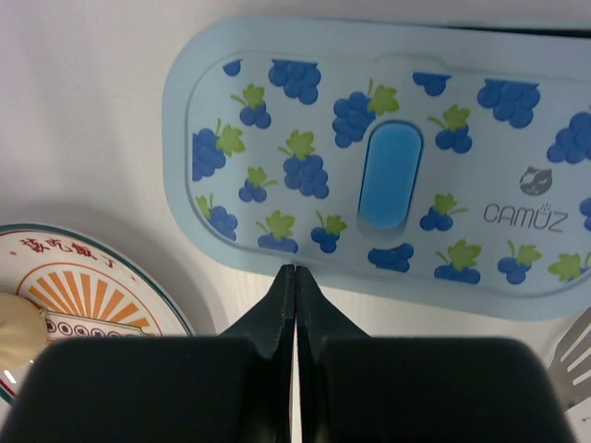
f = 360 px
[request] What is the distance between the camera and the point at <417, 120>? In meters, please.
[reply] About 0.127m.
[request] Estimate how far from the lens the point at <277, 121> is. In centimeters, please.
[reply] About 13.6cm.
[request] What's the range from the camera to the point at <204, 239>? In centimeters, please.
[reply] About 16.0cm.
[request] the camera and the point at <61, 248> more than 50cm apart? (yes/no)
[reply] No.
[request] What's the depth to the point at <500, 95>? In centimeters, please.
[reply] About 11.9cm.
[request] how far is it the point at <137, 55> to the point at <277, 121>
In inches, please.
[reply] About 4.1in.
